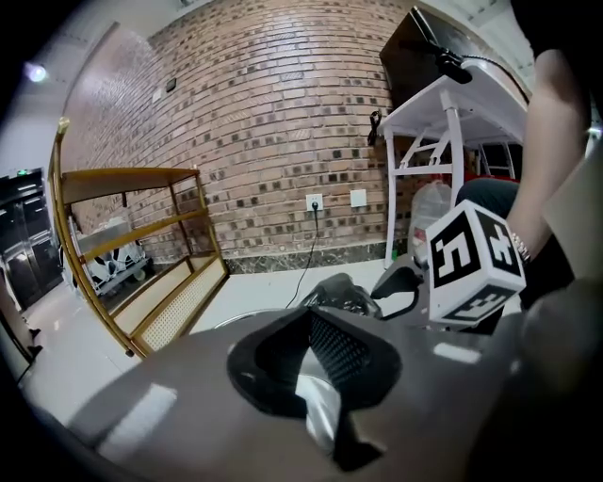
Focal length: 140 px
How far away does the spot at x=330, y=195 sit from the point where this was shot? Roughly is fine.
Roughly 29 inches.

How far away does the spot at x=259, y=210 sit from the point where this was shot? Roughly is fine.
Roughly 30 inches.

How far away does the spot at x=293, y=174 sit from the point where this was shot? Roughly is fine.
Roughly 28 inches.

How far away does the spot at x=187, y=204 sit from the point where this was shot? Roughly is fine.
Roughly 30 inches.

